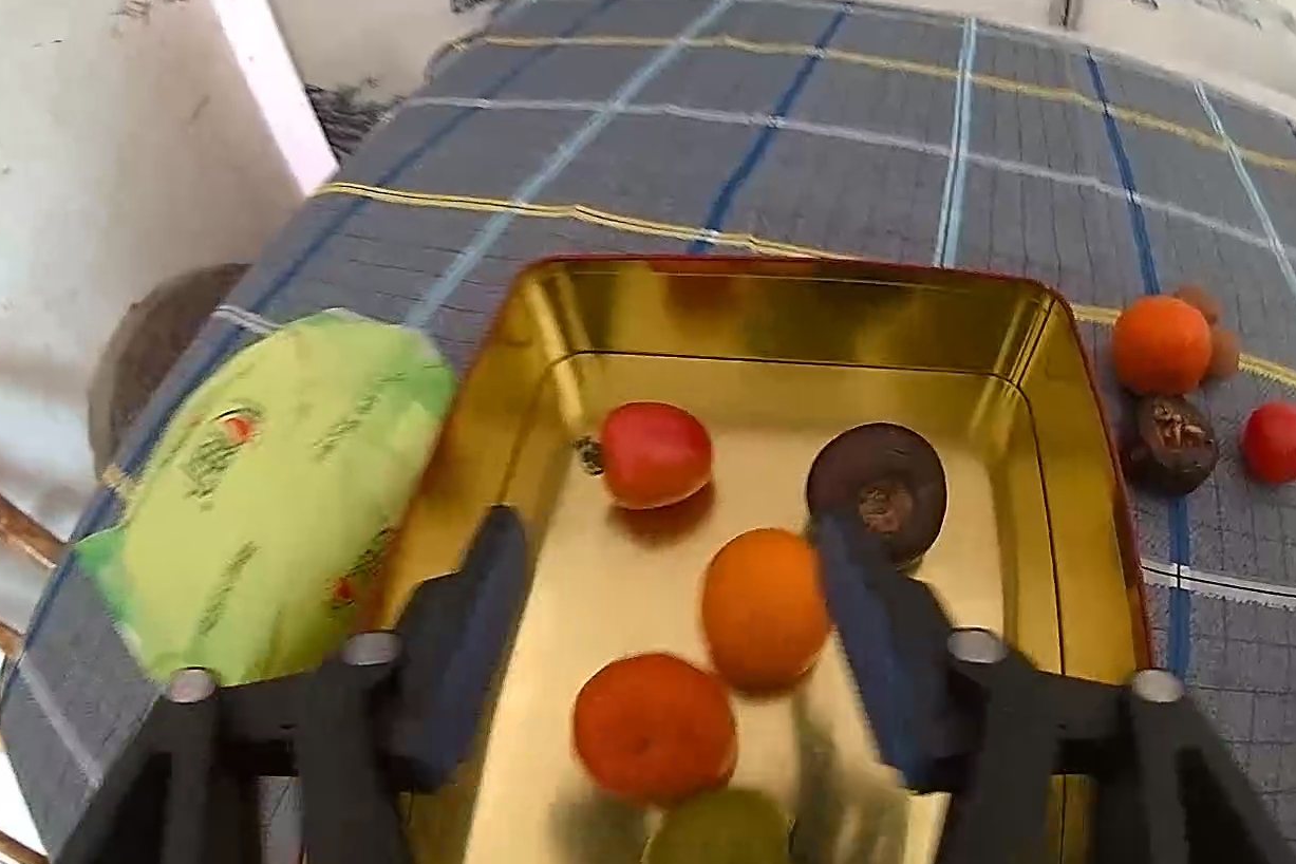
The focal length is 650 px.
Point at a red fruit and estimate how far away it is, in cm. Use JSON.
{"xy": [656, 449], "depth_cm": 18.1}
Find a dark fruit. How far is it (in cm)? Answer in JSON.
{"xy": [879, 473], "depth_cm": 16.7}
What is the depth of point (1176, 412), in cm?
17.1
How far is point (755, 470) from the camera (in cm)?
20.5
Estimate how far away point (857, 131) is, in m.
0.334
